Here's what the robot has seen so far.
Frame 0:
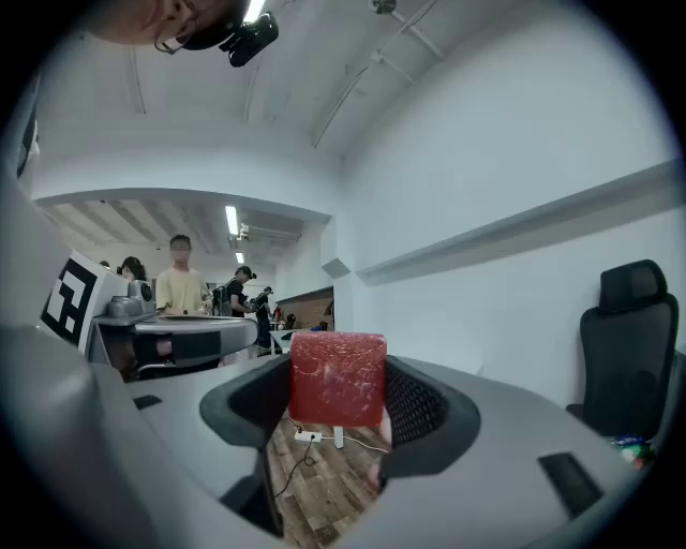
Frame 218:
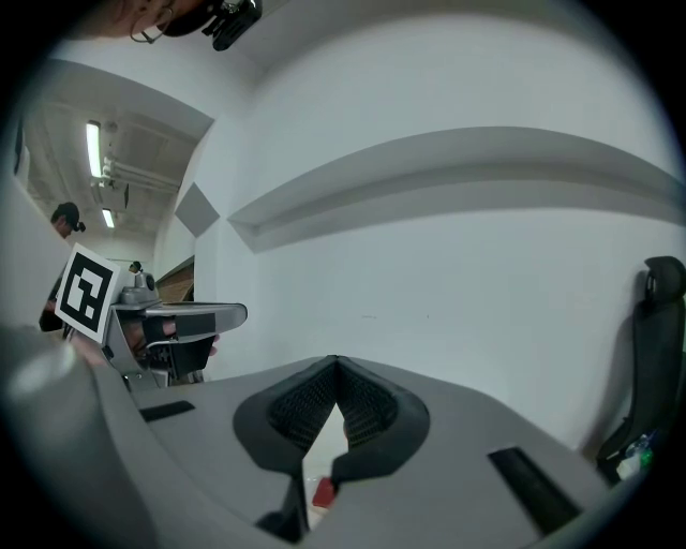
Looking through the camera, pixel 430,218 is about 0.40 m away.
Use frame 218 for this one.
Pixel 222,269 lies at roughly 0.60 m from the camera.
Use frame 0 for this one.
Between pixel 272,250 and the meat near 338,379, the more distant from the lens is pixel 272,250.
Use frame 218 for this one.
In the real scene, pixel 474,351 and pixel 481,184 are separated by 0.45 m, point to point.
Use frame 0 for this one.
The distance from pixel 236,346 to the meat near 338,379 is 0.09 m.
